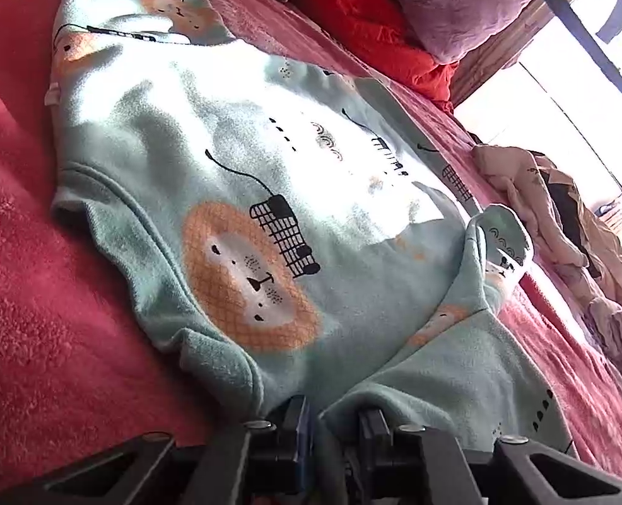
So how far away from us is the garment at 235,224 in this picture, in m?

Around 0.187 m.

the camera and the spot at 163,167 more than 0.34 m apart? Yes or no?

no

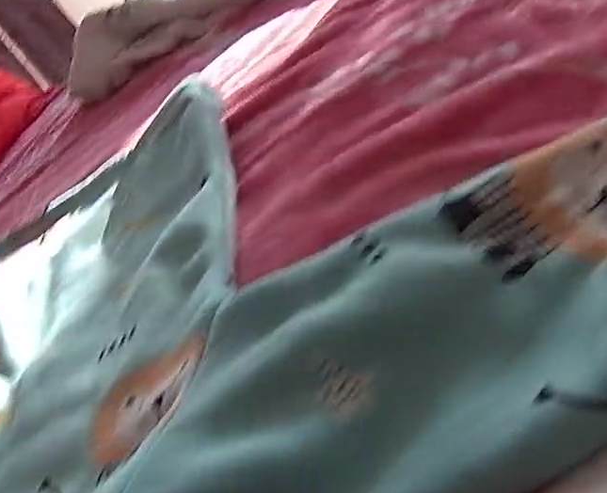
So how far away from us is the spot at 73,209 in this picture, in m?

Around 0.449 m.

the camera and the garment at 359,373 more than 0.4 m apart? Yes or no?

no

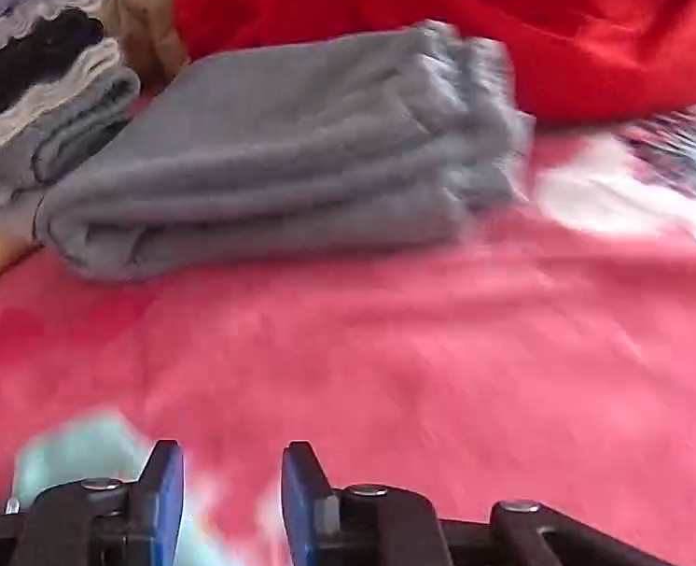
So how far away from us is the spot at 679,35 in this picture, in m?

Around 0.392 m.

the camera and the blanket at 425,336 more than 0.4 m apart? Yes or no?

no

